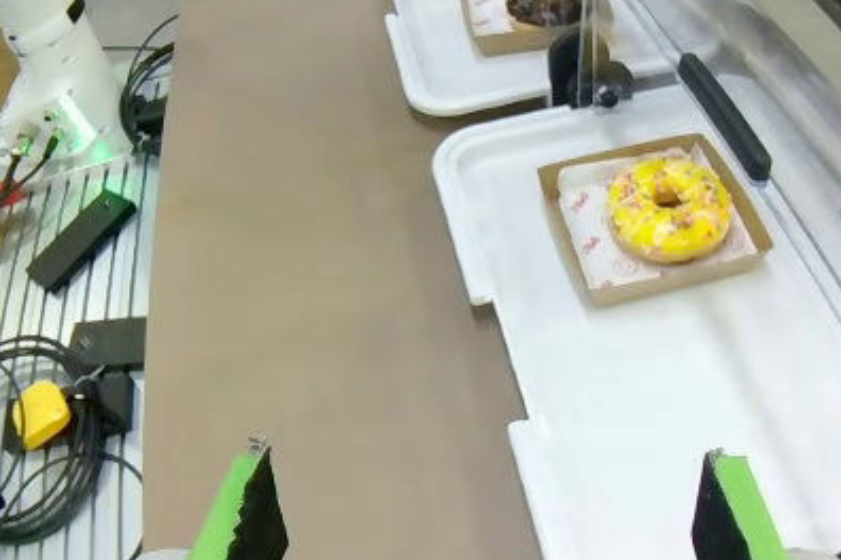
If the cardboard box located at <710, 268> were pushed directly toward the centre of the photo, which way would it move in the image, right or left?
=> Left.
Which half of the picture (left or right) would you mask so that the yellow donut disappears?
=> Right.
